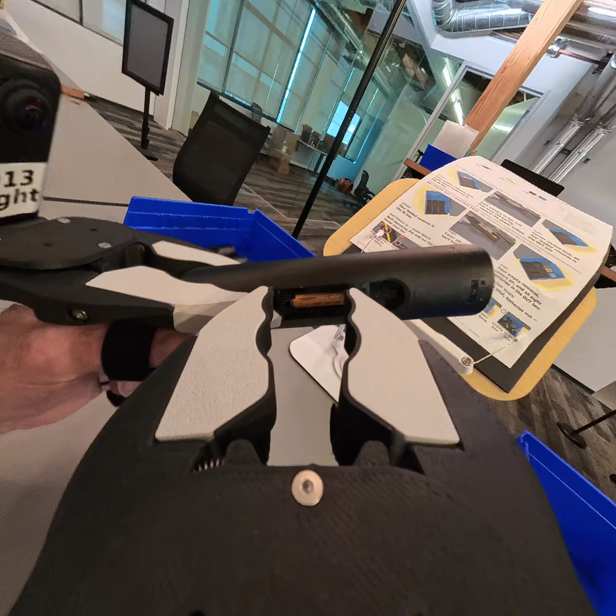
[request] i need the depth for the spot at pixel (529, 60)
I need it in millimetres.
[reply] 1849 mm
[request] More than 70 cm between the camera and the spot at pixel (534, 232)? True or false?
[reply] false
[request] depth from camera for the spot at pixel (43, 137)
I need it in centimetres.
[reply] 12.8 cm
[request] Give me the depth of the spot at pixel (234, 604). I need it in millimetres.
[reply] 37 mm
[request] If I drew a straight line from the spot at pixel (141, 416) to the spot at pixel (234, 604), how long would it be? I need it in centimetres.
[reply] 4.5 cm
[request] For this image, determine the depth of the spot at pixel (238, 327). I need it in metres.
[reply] 0.097 m
